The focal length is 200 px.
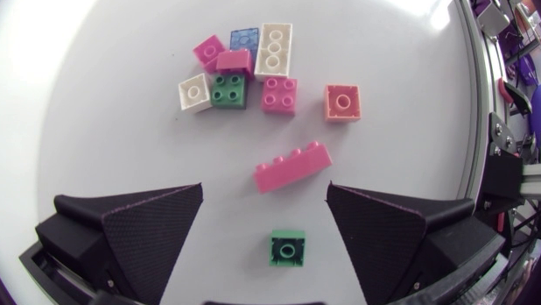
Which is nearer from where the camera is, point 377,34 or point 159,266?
point 159,266

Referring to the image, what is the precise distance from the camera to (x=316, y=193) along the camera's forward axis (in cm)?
18.5

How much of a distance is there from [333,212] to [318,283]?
13.4cm

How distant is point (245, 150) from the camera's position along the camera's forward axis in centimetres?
19.5

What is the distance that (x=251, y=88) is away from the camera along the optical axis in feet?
0.65

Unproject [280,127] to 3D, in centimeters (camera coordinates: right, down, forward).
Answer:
(1.0, -2.4, 19.2)

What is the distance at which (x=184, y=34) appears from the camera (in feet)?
0.70

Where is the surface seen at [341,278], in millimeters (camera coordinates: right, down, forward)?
(78, 138, 176)

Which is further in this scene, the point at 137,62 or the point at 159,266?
the point at 137,62

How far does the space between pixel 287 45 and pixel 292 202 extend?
0.15 m

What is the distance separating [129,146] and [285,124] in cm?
20.1

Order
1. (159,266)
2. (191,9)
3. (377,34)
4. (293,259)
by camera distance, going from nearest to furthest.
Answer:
(159,266) < (293,259) < (377,34) < (191,9)

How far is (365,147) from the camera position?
0.18 m

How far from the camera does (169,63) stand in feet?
0.70

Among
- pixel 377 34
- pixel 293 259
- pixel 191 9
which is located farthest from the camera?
pixel 191 9

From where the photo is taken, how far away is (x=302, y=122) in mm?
190

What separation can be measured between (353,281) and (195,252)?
0.590 feet

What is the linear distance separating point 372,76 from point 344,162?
3.86 inches

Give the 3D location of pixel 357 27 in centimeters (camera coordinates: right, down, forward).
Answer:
(10.7, -14.6, 18.7)

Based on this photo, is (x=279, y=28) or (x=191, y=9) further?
(x=191, y=9)

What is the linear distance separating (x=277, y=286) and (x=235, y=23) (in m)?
0.31

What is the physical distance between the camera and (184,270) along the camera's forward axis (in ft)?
0.65

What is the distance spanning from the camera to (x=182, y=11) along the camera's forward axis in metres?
0.22
